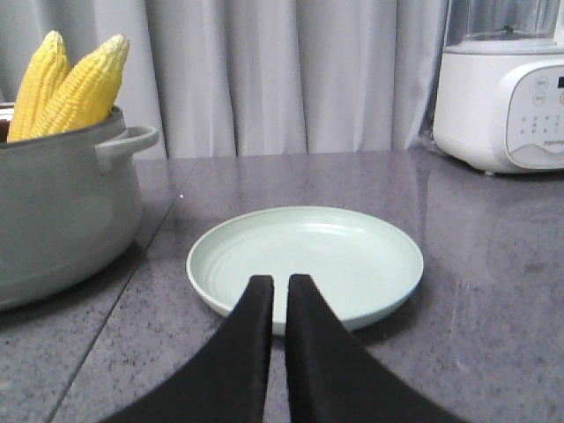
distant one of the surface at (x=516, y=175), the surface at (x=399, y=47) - the surface at (x=399, y=47)
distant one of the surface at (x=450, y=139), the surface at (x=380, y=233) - the surface at (x=450, y=139)
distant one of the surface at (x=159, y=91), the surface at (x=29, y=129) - the surface at (x=159, y=91)
